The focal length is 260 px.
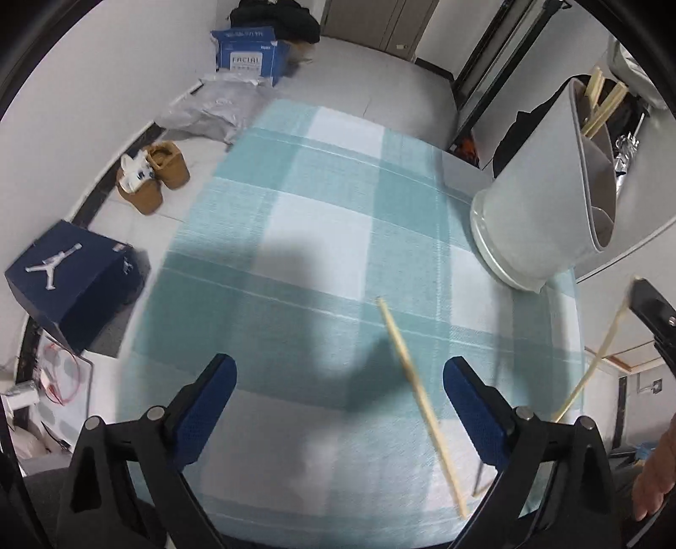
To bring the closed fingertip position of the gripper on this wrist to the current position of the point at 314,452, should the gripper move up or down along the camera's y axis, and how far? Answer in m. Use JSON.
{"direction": "down", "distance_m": 0.062}

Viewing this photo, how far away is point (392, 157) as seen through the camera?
231 mm

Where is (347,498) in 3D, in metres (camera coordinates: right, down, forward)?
(0.006, 0.131, 0.123)

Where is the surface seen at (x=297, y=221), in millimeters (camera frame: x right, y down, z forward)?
(-29, -48, 181)

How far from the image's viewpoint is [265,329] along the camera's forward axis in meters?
0.150

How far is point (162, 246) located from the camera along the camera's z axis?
56.8 centimetres

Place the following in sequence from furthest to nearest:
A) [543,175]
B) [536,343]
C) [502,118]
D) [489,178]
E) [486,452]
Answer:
[502,118] → [489,178] → [536,343] → [543,175] → [486,452]

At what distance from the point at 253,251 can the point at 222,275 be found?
1.04 inches

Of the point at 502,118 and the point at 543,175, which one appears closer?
the point at 543,175

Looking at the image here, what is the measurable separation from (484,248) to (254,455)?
0.767ft

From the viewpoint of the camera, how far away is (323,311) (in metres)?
0.163

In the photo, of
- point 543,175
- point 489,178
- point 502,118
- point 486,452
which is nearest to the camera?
point 486,452

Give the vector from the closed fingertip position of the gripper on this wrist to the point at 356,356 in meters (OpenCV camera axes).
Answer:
(0.012, 0.007, 0.027)

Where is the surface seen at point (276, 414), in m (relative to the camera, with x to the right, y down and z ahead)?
(-0.035, 0.072, 0.134)

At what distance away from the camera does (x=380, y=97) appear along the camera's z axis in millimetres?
1084

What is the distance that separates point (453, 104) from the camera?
1.317m

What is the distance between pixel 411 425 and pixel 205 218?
199mm

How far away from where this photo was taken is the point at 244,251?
0.163 metres

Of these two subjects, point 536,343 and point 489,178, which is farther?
point 489,178

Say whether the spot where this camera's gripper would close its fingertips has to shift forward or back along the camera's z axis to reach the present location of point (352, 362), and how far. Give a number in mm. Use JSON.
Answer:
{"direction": "forward", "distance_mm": 25}

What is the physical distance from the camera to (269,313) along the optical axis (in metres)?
0.154

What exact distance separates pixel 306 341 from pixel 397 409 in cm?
7.3

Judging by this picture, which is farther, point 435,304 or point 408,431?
point 435,304

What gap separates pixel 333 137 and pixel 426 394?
236 mm

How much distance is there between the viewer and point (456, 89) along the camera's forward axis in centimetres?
143.6

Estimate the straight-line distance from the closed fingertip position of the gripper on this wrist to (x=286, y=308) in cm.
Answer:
4.7

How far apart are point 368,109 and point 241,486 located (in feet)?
4.320
